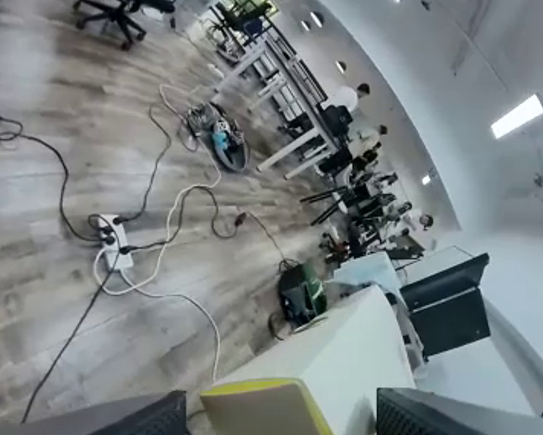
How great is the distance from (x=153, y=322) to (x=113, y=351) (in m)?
0.188

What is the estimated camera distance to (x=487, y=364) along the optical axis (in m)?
1.009

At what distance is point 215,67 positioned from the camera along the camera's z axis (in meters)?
2.937

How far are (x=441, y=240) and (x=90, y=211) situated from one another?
503.7 centimetres

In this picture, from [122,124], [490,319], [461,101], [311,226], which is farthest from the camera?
[461,101]

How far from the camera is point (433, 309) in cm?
115.2

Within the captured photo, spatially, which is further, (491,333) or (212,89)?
(212,89)

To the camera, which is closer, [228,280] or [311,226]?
[228,280]

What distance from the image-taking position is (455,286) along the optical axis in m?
0.993

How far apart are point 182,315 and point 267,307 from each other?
0.627 metres

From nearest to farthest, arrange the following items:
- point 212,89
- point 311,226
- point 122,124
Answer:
point 122,124, point 212,89, point 311,226

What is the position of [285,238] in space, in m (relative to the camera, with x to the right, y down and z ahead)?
(0.130, 0.189, 2.087)

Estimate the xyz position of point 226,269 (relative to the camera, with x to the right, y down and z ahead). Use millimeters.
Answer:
(-253, 281, 1249)

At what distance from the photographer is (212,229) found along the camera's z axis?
1333 millimetres

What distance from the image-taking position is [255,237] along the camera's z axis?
166.6 cm

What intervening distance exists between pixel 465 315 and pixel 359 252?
63.22 inches

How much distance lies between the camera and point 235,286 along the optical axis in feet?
4.065

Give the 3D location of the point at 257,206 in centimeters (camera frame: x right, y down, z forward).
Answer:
(-11.8, -8.9, 191.9)

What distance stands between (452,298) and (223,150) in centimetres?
184.8

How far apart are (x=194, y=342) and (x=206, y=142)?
4.714ft

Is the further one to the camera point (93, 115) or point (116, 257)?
point (93, 115)

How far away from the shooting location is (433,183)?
4287 mm

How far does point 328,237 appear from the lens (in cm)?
320.3
